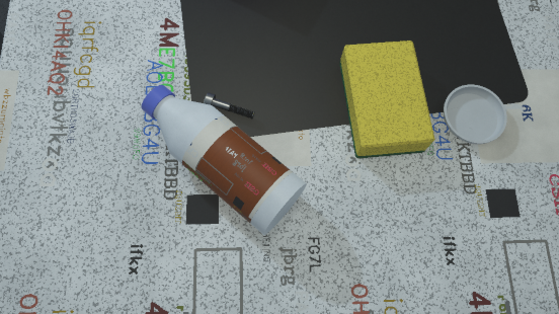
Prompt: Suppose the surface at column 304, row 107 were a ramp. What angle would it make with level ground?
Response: roughly 0°

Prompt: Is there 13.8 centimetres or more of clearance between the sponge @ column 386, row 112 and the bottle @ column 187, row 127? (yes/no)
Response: no

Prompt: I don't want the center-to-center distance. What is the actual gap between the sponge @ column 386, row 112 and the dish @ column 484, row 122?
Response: roughly 2.3 centimetres

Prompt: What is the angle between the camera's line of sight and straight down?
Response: roughly 19°

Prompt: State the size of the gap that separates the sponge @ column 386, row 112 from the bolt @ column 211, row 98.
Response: roughly 9.2 centimetres

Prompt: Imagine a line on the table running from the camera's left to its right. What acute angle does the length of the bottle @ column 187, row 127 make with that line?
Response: roughly 40°

